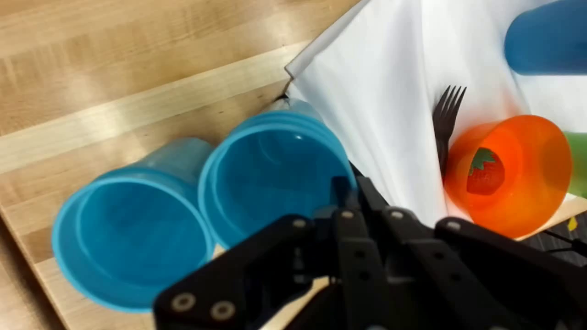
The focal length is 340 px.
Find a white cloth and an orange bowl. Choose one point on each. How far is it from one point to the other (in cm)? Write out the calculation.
White cloth: pixel (367, 101), depth: about 31.4 cm
Orange bowl: pixel (527, 169), depth: about 36.1 cm
Gap in the image plane: about 19.3 cm
Depth gap = 36.1 - 31.4 = 4.7 cm
Distance = sqrt(gap in the image plane^2 + depth gap^2) = sqrt(19.3^2 + 4.7^2) = 19.9 cm
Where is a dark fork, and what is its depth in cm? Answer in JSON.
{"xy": [445, 117], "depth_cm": 33.7}
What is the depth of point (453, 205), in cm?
35.2
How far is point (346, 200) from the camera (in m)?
0.141
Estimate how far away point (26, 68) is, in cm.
25.3
